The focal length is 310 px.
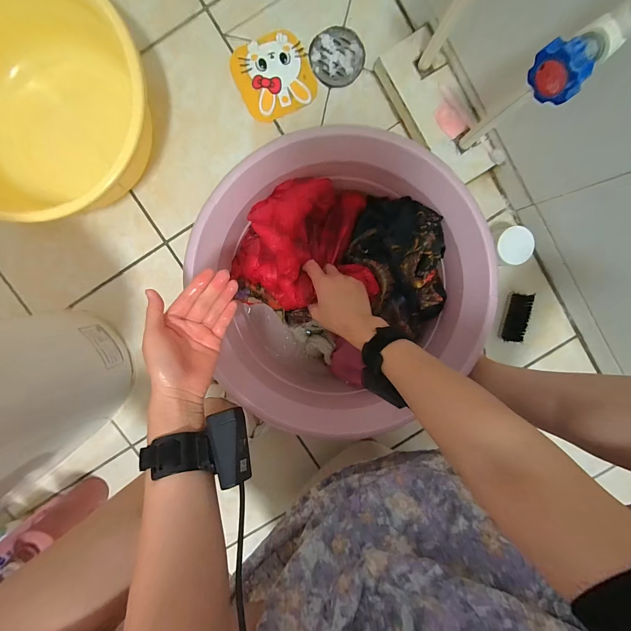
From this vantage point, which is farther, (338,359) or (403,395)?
(338,359)

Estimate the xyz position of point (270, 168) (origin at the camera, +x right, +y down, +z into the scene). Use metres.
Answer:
(-0.067, -0.218, 0.457)

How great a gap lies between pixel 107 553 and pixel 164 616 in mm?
115

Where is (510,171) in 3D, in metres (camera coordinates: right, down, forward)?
(0.361, -0.266, 0.569)

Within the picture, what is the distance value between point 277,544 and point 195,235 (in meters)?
0.434

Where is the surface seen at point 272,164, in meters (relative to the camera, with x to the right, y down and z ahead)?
(-0.063, -0.223, 0.454)

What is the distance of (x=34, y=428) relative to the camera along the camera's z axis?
0.463 m

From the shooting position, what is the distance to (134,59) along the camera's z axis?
0.442 metres

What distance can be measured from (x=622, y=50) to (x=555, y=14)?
0.288 feet

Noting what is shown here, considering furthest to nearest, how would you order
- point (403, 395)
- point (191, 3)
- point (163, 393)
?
point (191, 3) → point (403, 395) → point (163, 393)

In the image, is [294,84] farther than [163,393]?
Yes

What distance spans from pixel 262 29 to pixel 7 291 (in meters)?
0.712

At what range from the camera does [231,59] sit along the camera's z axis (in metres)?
0.578

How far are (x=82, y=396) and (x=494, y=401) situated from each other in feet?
2.102

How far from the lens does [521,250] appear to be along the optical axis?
0.572 metres

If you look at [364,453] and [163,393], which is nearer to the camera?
[163,393]

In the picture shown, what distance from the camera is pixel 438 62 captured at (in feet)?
1.793

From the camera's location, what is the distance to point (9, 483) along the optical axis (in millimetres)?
432

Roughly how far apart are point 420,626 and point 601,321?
1.971ft

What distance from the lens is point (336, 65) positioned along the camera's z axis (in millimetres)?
591

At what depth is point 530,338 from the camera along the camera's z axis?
0.634 metres

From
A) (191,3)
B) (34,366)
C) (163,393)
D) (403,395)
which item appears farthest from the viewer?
(191,3)

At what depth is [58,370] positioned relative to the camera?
51.7 centimetres
